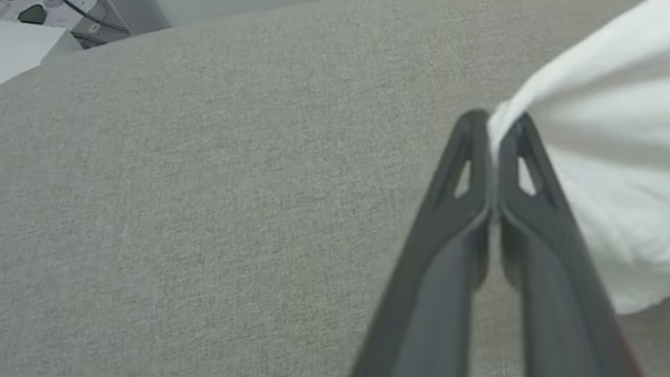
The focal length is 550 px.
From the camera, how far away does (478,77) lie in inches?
12.65

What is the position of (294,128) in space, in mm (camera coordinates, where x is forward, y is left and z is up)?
(329, 22, 35)

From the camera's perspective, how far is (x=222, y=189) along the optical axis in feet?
1.046

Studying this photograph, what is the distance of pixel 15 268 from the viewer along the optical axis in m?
0.332

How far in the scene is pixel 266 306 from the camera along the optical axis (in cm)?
28.2

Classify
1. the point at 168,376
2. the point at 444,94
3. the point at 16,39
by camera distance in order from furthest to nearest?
the point at 16,39
the point at 444,94
the point at 168,376

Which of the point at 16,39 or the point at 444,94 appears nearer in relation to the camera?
the point at 444,94

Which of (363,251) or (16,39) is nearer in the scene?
(363,251)

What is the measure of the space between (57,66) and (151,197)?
161 millimetres

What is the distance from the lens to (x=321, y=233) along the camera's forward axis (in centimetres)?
29.2

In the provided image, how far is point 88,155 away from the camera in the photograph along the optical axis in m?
0.356

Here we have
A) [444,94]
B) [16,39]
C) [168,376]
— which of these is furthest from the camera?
[16,39]

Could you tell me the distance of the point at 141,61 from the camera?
0.393 metres

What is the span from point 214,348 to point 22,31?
0.568m

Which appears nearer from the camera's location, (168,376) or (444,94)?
(168,376)

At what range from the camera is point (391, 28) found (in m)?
0.359

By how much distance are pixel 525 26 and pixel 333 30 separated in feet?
0.428

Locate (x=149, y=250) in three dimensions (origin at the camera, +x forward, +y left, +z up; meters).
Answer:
(0.314, 0.090, -0.029)

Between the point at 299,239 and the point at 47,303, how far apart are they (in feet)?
0.413

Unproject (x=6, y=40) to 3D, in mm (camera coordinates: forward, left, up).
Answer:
(687, 365, 170)

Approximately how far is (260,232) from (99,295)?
8.1cm

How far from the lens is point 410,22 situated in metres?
0.358

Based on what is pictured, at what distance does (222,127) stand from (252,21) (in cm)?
10.1
